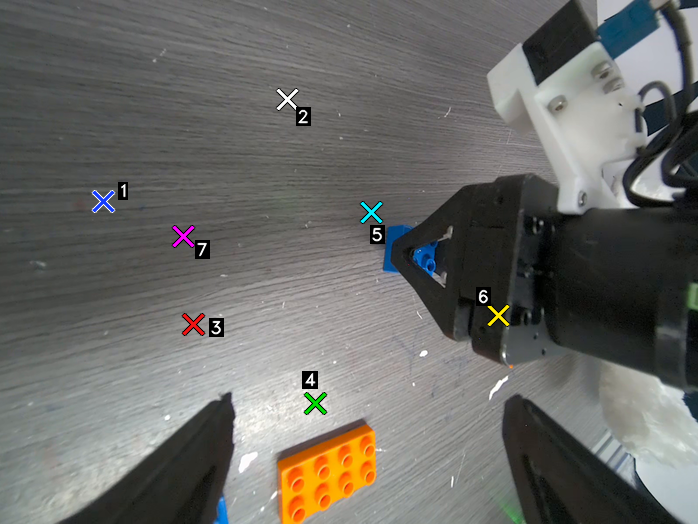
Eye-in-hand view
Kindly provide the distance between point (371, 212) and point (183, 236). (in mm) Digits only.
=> 116
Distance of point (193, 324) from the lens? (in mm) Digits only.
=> 154
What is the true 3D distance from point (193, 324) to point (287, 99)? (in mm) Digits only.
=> 130
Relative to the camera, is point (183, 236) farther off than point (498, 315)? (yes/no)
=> yes
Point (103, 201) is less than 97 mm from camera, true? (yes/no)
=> no
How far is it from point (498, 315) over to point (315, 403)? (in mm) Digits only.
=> 133
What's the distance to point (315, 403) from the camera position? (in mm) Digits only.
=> 189
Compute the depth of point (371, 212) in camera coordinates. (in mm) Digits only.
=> 206
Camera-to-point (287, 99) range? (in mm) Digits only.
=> 175
